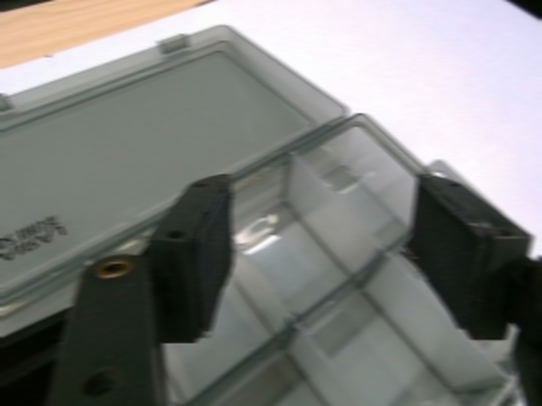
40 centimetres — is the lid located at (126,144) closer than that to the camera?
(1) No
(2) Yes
2

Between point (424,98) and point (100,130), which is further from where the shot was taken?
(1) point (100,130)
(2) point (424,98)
2

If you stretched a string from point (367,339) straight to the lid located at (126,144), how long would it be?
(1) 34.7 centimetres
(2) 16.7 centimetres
2

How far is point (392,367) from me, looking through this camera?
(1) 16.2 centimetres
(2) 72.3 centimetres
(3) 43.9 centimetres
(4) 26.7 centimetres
1

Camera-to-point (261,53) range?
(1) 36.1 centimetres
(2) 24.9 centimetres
2

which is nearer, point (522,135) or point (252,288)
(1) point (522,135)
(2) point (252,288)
2

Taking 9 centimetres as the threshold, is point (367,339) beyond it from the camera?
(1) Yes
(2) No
1

